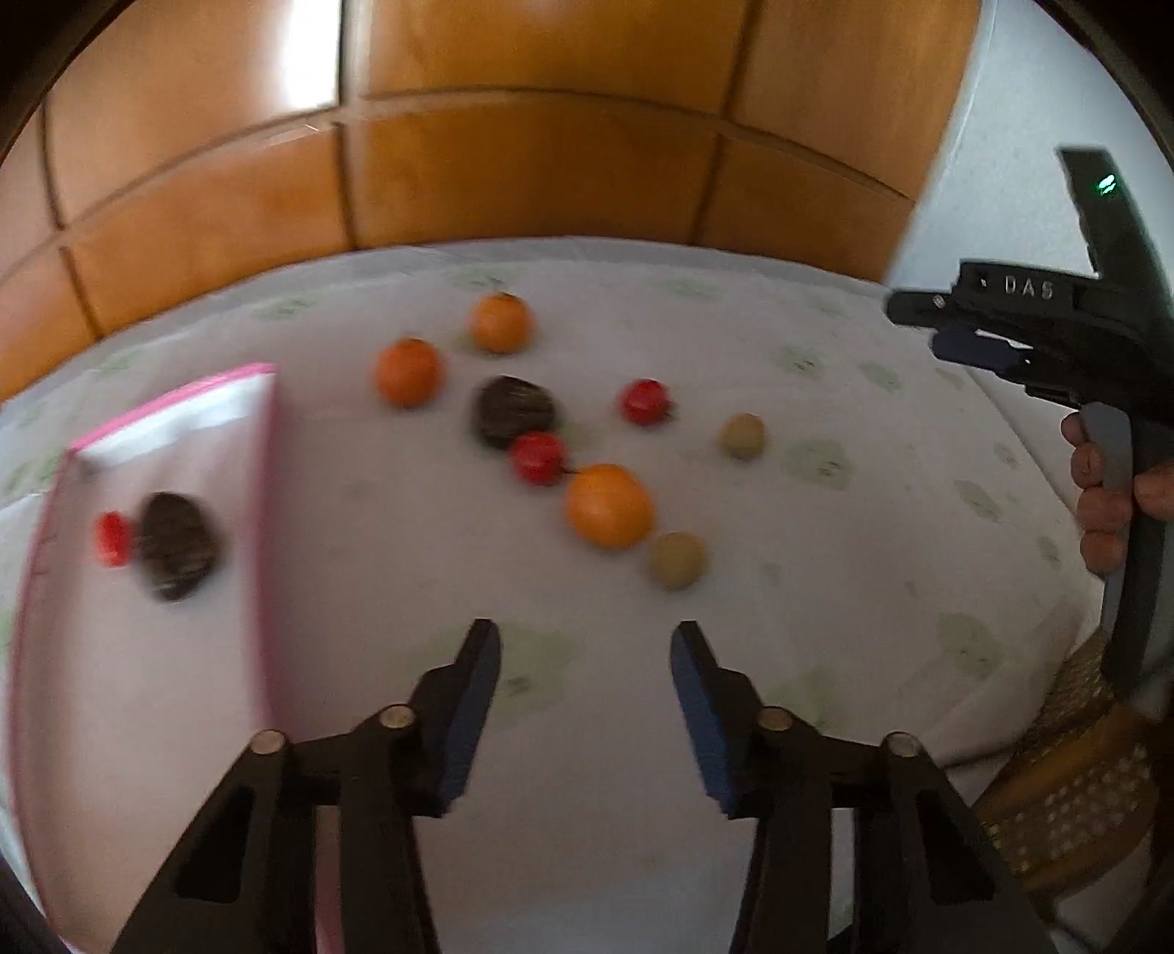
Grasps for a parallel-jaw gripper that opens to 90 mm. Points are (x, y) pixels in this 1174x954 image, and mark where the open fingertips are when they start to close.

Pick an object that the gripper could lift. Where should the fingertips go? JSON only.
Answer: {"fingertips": [[705, 423], [777, 465]]}

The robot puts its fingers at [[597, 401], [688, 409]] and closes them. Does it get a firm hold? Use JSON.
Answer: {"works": true}

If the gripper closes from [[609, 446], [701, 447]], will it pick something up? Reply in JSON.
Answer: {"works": false, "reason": "misses"}

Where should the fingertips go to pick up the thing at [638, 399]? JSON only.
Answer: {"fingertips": [[602, 396], [686, 423]]}

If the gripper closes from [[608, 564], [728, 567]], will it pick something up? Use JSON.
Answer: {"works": false, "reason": "blocked"}

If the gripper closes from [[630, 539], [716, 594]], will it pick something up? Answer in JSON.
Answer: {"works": false, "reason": "blocked"}

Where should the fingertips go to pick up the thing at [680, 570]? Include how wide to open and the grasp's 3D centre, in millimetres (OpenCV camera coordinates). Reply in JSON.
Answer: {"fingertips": [[653, 630], [688, 513]], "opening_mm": 63, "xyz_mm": [39, 24, 193]}

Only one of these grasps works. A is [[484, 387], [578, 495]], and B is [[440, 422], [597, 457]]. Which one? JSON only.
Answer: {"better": "B", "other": "blocked"}

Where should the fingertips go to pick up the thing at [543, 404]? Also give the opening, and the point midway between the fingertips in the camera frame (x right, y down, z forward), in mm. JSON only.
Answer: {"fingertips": [[473, 459], [564, 403]], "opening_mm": 62, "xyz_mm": [-32, -42, 227]}

